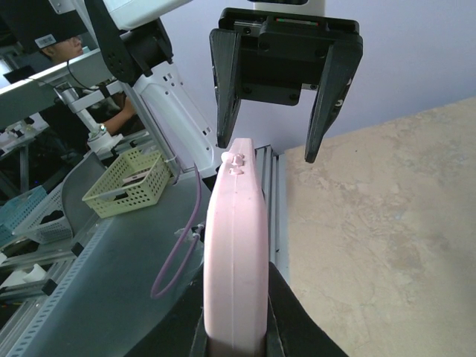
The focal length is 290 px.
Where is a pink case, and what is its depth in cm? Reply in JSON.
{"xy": [236, 245], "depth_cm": 6.1}
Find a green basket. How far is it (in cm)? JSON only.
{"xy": [109, 198], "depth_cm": 80.8}
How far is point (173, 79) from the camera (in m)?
0.462
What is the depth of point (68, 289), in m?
0.642
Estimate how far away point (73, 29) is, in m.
0.796
